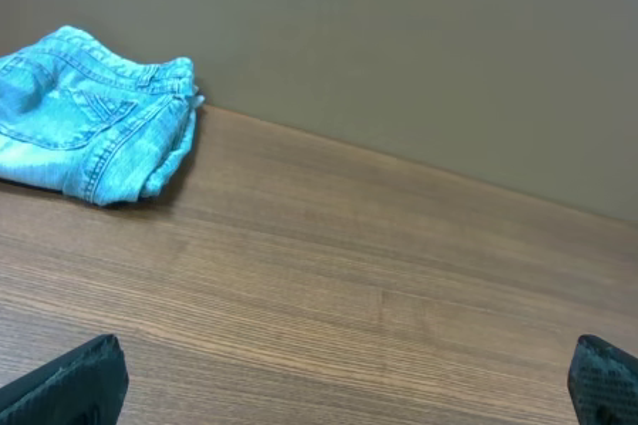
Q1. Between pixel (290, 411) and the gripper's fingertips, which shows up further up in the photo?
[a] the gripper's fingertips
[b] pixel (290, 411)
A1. [a] the gripper's fingertips

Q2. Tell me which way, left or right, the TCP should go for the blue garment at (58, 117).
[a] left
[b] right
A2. [a] left

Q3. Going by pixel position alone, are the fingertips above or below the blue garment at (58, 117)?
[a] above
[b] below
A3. [b] below

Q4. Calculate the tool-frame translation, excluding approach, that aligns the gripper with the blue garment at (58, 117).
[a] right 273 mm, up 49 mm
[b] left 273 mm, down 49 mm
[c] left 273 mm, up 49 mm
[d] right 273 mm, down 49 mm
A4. [b] left 273 mm, down 49 mm

